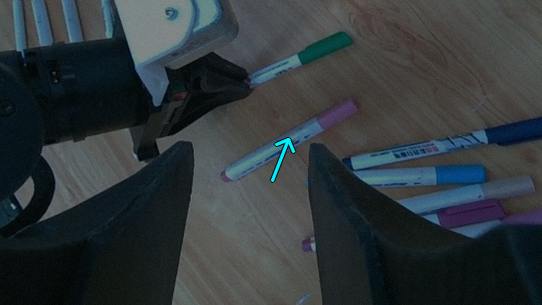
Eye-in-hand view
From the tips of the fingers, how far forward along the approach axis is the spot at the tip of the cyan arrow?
10.7cm
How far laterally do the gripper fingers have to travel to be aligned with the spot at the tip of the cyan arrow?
2.3cm right
